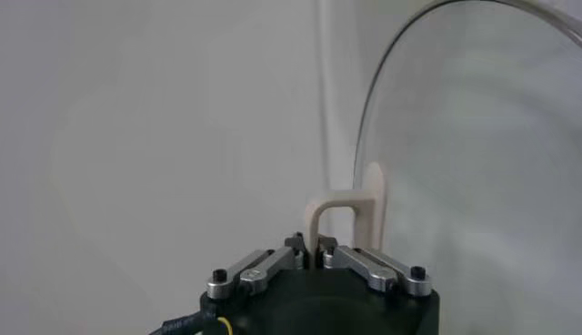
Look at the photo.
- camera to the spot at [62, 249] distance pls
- 52.1 cm.
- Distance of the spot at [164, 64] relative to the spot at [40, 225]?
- It comes to 34.8 cm.
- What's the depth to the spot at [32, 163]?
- Its depth is about 49.0 cm.
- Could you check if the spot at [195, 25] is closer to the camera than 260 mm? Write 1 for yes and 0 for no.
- 0
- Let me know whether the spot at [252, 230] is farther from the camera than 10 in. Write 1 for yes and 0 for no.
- 1
